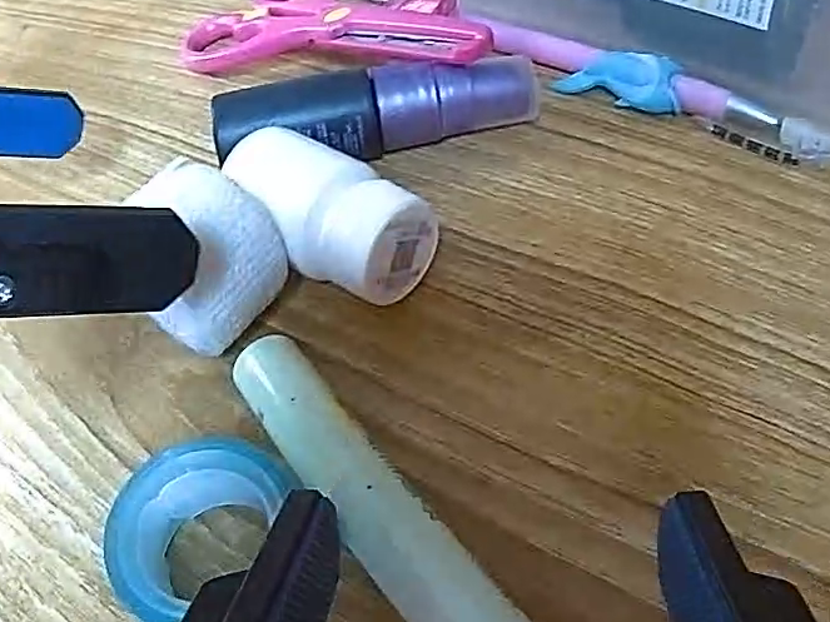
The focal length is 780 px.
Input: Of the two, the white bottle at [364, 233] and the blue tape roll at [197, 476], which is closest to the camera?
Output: The blue tape roll.
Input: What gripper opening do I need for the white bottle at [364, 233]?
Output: About 2.7 cm.
